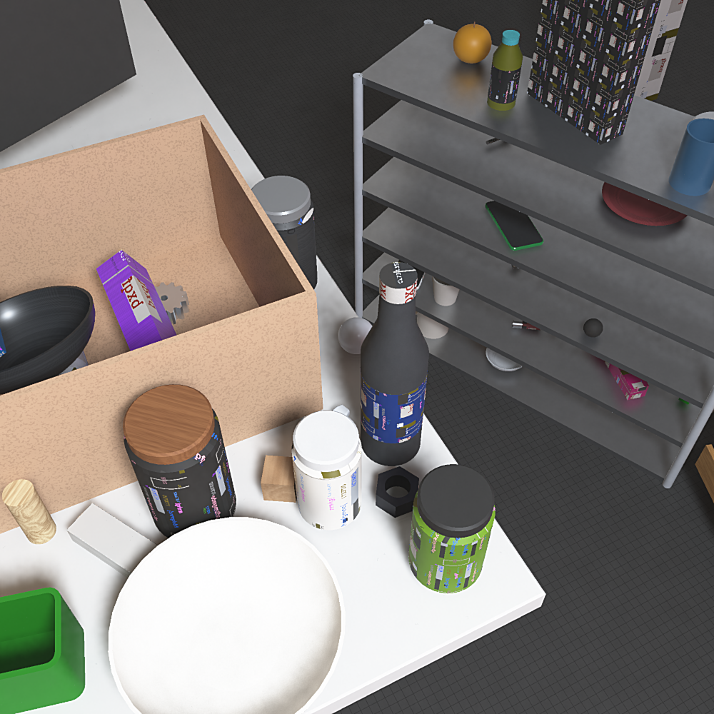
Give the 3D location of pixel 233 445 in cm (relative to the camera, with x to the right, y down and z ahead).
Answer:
(-12.3, 8.8, 83.1)

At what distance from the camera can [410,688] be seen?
1.579m

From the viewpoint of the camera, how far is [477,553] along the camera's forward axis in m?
0.680

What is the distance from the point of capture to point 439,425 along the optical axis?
1967 millimetres

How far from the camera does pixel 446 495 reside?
661 millimetres

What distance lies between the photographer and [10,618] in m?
0.675

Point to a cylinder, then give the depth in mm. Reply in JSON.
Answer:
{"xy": [29, 511], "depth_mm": 722}

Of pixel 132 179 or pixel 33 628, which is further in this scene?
pixel 132 179

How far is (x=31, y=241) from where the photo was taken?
2.989ft

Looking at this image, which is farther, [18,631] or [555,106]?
[555,106]

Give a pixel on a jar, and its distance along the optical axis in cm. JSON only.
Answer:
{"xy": [450, 528], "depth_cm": 64.4}

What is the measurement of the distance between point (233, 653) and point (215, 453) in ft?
0.549

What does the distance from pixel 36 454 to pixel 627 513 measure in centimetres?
142.5

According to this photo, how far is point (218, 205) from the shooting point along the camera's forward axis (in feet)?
3.164

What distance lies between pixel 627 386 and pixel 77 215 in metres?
1.281

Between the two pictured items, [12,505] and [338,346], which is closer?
[12,505]

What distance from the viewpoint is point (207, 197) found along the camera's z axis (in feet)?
3.195

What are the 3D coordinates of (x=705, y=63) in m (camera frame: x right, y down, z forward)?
(1.240, -1.046, 2.970)

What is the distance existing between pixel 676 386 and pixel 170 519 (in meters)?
1.242
